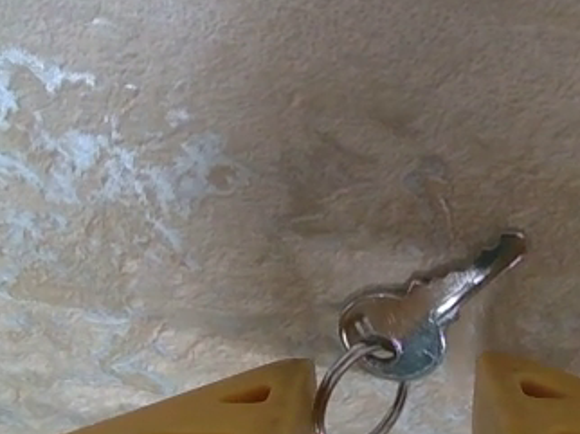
How far is pixel x=395, y=180 from where the picture was taken? 7.8 cm
What's the camera depth reading for pixel x=398, y=377? 9.8 cm
How far from the camera would you say pixel x=108, y=222 is? 9.2 cm
Can you estimate how far pixel x=108, y=222 is from pixel x=478, y=87? 4.9 cm
Camera-to-pixel x=478, y=87 range? 6.8 cm
Assess if pixel x=101, y=17 is at a larger distance from the camera than pixel x=53, y=281. No
From this vantage point, how far off is pixel x=445, y=310? 9.0 cm
